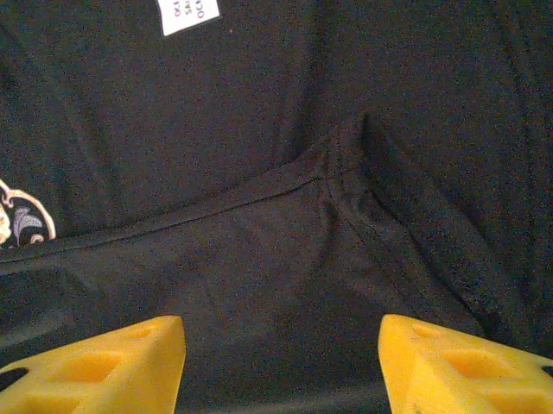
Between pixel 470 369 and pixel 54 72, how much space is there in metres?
0.25

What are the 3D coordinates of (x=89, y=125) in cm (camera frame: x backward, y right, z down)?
(-20.0, -11.4, -4.7)

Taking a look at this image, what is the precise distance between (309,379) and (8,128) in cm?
24.5

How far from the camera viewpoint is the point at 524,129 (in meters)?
0.13

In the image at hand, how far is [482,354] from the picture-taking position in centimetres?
6.9

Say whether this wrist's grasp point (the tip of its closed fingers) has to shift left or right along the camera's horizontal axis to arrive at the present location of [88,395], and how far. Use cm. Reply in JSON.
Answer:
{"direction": "left", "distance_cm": 3.3}

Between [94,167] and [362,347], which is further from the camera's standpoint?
[94,167]

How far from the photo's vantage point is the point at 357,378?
16.3cm

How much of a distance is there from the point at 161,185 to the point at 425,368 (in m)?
0.16

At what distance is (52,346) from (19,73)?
18.0cm

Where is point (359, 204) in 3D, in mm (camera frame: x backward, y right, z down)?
(-156, 36, 0)

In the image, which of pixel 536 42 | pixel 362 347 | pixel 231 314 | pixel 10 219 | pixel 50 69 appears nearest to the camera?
pixel 536 42

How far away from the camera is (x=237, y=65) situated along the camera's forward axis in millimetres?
167

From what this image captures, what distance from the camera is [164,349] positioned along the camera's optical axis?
0.260 feet

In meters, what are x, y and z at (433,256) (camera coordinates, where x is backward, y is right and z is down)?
(-0.147, 0.067, 0.023)

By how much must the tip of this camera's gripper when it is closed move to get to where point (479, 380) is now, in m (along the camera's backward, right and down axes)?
(0.034, 0.035, -0.004)

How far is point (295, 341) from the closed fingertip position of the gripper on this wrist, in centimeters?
8.6

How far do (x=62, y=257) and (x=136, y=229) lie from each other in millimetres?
63

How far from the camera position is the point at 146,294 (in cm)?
19.8

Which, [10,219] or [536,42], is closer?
[536,42]

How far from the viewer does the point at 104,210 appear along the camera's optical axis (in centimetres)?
20.2

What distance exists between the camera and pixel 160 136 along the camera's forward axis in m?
0.18

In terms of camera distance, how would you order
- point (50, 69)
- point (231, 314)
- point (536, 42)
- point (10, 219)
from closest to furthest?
1. point (536, 42)
2. point (231, 314)
3. point (50, 69)
4. point (10, 219)

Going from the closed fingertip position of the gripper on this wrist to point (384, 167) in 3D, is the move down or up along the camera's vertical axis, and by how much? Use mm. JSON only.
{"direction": "up", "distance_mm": 51}

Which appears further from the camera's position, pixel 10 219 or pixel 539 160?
pixel 10 219

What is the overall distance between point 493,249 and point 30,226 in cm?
26.9

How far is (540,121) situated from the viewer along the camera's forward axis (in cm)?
13.1
